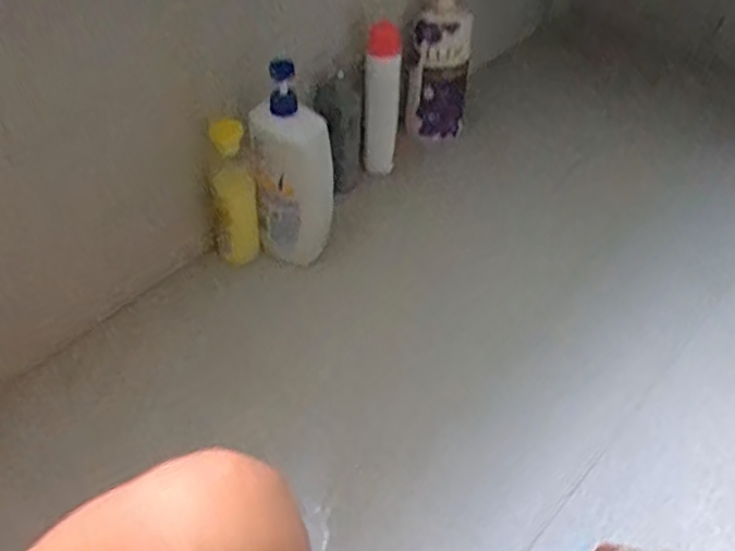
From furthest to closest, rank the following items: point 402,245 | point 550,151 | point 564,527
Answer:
point 550,151 → point 402,245 → point 564,527

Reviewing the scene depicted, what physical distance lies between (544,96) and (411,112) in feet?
0.883

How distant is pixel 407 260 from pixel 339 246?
4.16 inches

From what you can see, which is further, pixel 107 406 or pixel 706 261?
pixel 706 261

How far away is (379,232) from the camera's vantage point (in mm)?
1119

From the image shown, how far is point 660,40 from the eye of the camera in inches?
52.18

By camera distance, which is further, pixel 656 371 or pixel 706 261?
pixel 706 261

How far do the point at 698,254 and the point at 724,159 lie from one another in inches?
9.49

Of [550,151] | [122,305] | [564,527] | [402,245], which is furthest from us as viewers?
[550,151]

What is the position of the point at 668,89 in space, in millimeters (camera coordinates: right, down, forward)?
(506, -313, 1339)

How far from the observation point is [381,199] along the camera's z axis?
3.663ft

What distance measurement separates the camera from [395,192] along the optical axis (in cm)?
112.3

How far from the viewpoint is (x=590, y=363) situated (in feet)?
3.433

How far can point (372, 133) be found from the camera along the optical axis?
1205 mm

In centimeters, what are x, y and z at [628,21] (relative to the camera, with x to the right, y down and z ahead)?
(44.1, -43.0, 133.8)

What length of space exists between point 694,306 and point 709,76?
0.450 m

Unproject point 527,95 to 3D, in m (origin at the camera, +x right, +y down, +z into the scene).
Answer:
(0.279, -0.315, 1.372)

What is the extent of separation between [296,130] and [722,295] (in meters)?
0.633

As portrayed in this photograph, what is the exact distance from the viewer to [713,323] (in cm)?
107.4

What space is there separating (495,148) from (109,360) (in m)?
0.724

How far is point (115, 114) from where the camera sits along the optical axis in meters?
0.541

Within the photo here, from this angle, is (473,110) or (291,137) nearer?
(291,137)

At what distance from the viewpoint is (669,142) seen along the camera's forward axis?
4.419 feet
